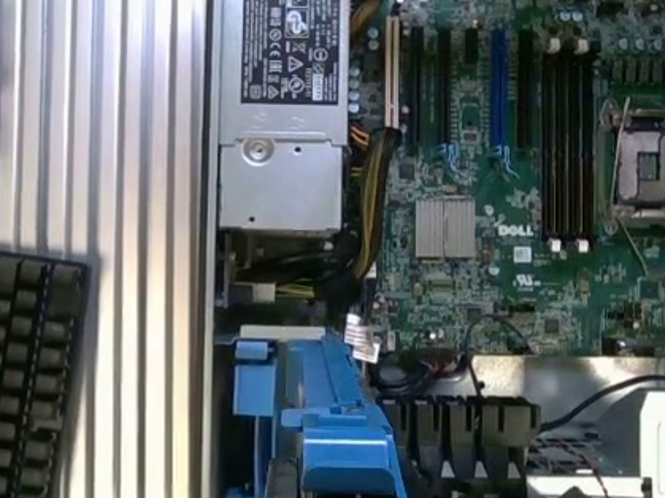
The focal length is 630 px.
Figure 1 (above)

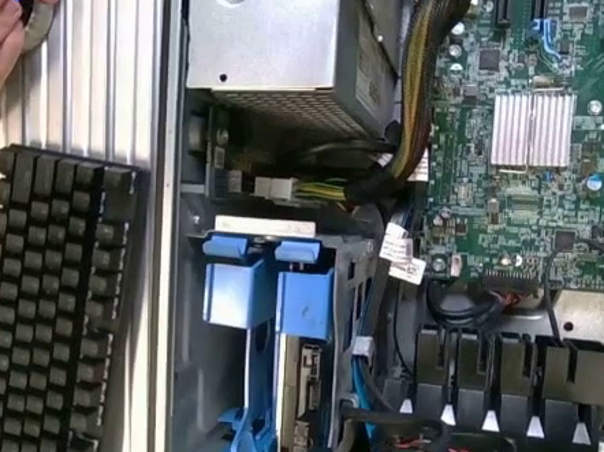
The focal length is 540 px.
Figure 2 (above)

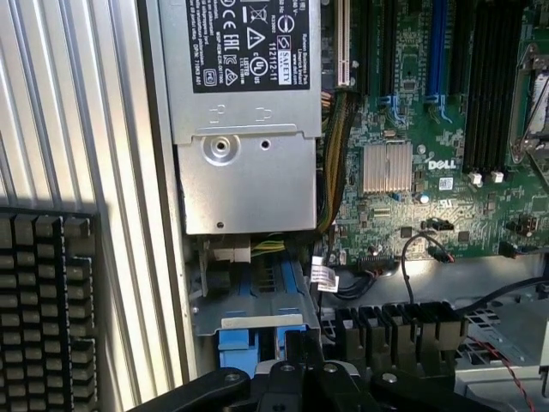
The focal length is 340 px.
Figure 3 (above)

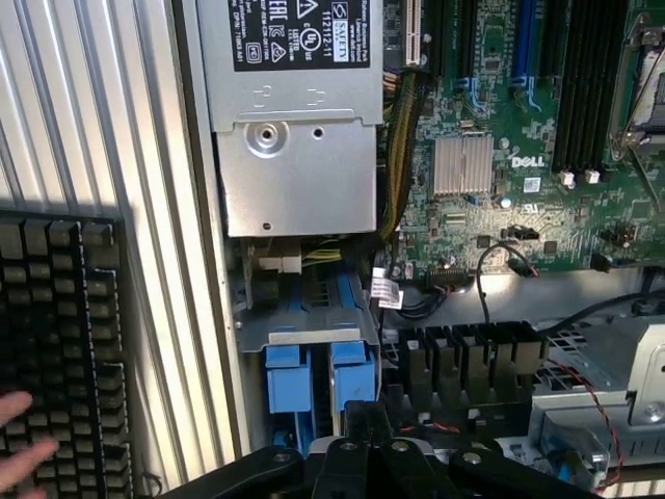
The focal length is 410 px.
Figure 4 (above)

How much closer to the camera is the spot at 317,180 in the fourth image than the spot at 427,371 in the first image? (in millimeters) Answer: 291
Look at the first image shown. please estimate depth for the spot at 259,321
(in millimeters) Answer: 380
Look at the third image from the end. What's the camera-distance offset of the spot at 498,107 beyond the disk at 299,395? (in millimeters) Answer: 90
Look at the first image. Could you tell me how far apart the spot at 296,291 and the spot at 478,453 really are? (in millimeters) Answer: 150
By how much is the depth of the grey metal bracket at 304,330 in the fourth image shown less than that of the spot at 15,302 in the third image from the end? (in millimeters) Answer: 220
